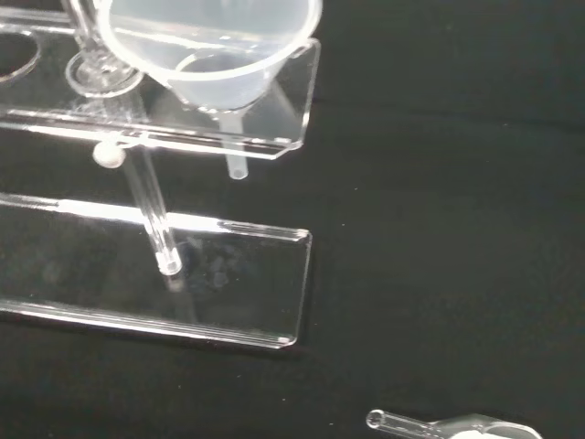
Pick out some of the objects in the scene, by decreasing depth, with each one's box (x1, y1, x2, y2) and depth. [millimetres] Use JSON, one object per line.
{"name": "clear acrylic rack", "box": [0, 0, 320, 348], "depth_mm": 414}
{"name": "translucent plastic funnel", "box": [99, 0, 322, 111], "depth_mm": 258}

